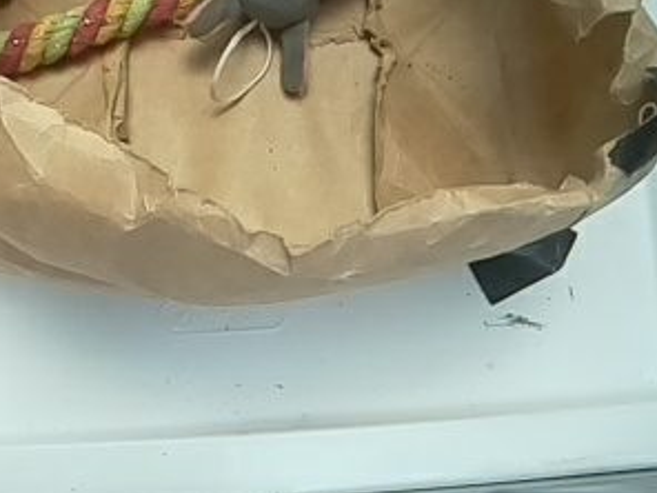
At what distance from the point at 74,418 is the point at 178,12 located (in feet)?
0.55

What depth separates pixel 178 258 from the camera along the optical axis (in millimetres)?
174

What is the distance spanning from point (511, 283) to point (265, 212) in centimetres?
10.2

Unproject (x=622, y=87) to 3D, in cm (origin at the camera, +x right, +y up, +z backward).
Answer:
(7.7, 4.2, -21.5)

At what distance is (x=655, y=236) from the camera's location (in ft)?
1.10

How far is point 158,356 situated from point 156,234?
126 mm

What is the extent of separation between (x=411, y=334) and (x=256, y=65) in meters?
0.13

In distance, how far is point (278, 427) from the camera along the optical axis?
288 millimetres

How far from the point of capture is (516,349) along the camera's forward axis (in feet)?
1.03

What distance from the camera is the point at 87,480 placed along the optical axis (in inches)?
10.56

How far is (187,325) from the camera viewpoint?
0.941 ft

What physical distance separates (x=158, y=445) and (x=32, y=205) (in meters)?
0.14

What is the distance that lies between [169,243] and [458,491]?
18.6 cm

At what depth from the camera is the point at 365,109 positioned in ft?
1.04

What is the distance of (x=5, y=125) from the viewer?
0.17 meters

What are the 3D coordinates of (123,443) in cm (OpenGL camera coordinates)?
(-7.8, -7.6, -27.4)

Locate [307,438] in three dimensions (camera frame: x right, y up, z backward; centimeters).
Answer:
(-0.7, -7.5, -28.9)

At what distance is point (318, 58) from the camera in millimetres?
316
